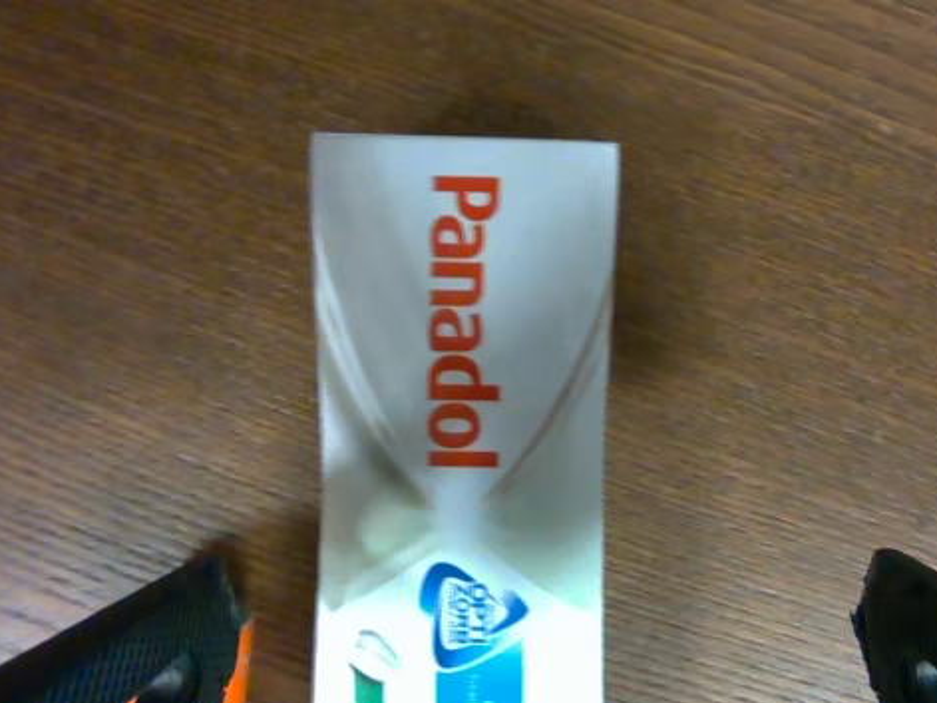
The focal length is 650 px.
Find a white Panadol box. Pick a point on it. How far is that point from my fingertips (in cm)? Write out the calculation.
Where the fingertips would meet: pixel (549, 589), depth ≈ 9.5 cm
White Panadol box: pixel (462, 220), depth ≈ 10.6 cm
Forward = object depth − fingertip depth = 10.6 − 9.5 = 1.1 cm
Right of the fingertips ≈ -1.4 cm
Down from the fingertips ≈ -5.7 cm
Distance = √(forward² + right² + down²) = √(1.1² + (-1.4)² + (-5.7)²) = 6.0 cm
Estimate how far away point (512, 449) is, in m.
0.10
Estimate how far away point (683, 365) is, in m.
0.14
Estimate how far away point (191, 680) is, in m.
0.08
